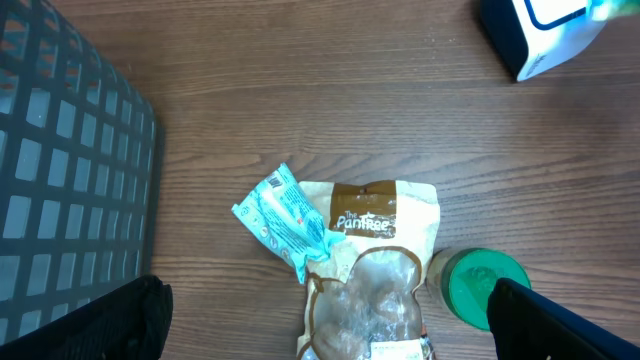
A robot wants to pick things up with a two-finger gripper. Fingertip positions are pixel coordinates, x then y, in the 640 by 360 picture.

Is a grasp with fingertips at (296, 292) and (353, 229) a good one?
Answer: No

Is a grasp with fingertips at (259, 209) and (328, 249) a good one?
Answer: No

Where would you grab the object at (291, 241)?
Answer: [[262, 256], [323, 202]]

